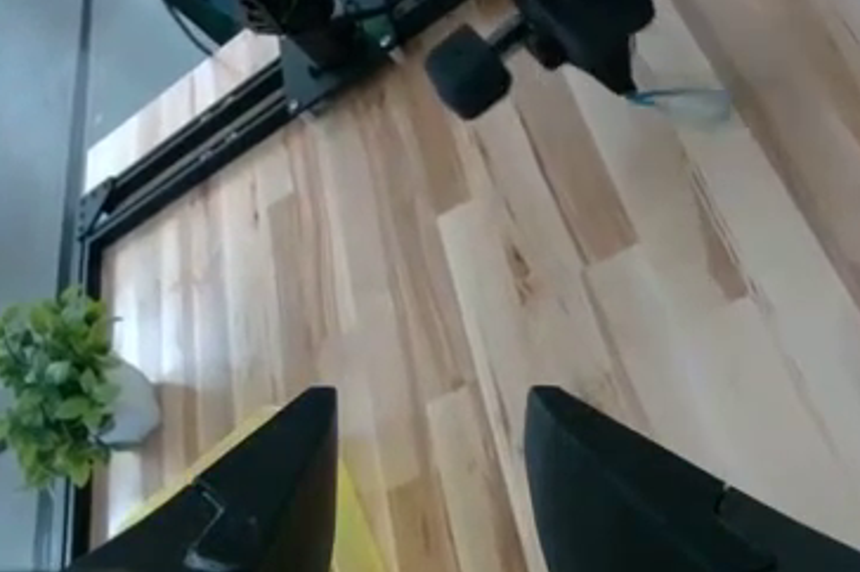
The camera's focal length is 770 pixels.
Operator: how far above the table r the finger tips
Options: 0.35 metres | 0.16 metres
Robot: 0.35 metres
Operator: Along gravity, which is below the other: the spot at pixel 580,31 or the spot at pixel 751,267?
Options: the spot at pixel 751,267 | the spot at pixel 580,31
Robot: the spot at pixel 751,267
